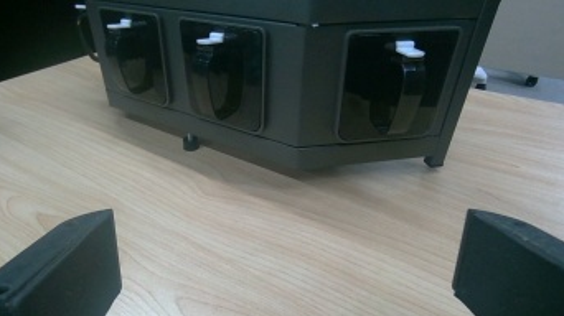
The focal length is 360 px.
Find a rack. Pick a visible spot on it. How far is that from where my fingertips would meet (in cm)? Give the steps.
Where the fingertips would meet: at (283, 218), depth ≈ 11.2 cm
Rack: at (294, 74), depth ≈ 25.1 cm
Ahead = object depth − fingertip depth = 25.1 − 11.2 = 13.9 cm
Right of the fingertips ≈ 1.9 cm
Down from the fingertips ≈ -9.2 cm
Straight-line distance = √(ahead² + right² + down²) = √(13.9² + 1.9² + (-9.2)²) = 16.8 cm
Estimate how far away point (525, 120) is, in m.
0.40
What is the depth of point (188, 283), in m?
0.23
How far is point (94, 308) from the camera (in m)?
0.08
